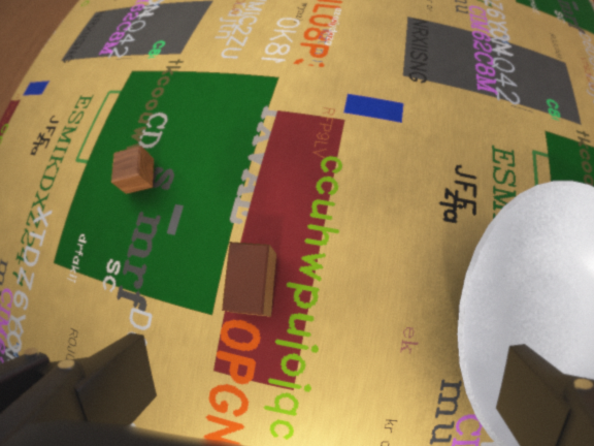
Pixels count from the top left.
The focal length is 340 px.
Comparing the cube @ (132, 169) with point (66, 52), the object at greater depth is point (66, 52).
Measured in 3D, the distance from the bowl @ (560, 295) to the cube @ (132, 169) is 0.299 m.
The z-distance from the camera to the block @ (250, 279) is 0.178 m.
